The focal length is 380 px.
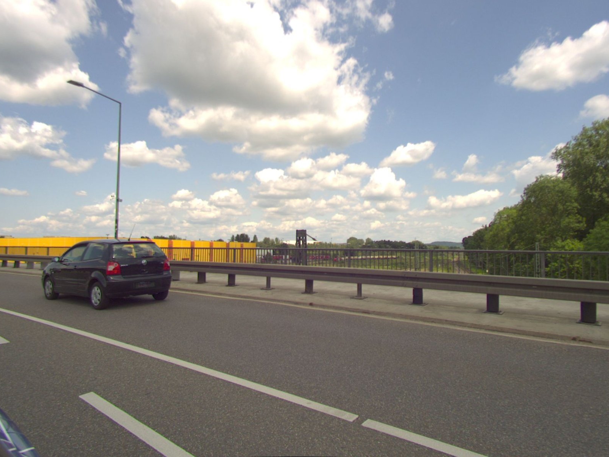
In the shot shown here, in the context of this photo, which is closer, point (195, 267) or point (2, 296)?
point (195, 267)

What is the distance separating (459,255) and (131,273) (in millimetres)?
7479

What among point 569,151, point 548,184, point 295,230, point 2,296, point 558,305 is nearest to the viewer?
point 558,305

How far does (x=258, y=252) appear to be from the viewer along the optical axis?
1357 centimetres

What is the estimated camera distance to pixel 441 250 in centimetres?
976

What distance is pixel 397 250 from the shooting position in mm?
10469

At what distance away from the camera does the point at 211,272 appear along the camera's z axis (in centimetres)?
1058

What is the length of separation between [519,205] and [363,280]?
85.3 metres

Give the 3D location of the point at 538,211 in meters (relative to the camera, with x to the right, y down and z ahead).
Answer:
(45.13, -3.28, 74.23)

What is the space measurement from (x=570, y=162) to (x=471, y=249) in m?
86.9

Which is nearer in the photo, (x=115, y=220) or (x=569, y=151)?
(x=115, y=220)

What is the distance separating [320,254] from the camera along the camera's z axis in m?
12.2

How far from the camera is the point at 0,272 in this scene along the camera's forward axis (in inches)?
689

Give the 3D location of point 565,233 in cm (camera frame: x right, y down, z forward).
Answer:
(4632, 89, 6852)

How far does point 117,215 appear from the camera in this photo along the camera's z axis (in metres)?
19.5

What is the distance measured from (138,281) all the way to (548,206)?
3275 inches

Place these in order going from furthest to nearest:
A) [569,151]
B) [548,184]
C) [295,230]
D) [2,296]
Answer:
1. [569,151]
2. [548,184]
3. [295,230]
4. [2,296]

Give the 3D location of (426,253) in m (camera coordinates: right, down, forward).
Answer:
(3.25, 0.64, 10.16)

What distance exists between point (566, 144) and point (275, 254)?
8809 cm

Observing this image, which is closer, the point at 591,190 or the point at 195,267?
the point at 195,267

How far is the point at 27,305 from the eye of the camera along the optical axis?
8.43m

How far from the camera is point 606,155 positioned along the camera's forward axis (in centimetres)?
7096

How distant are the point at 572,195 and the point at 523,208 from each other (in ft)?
42.3
